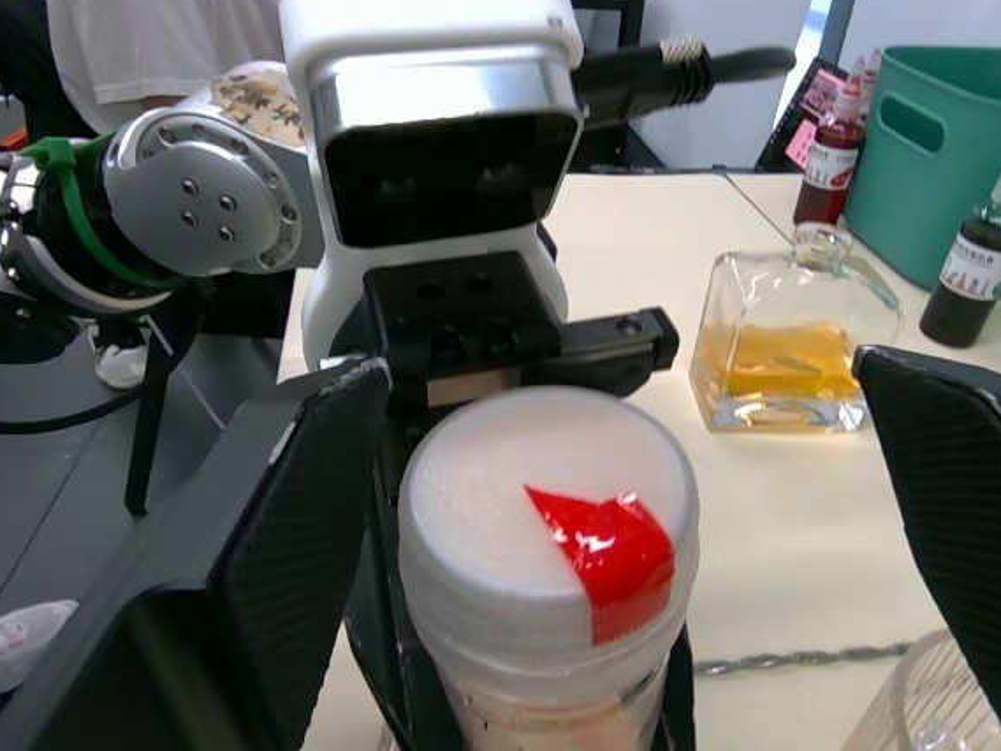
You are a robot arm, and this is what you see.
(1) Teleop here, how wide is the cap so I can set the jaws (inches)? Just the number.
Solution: 1.5
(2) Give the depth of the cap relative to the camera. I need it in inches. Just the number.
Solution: 3.4
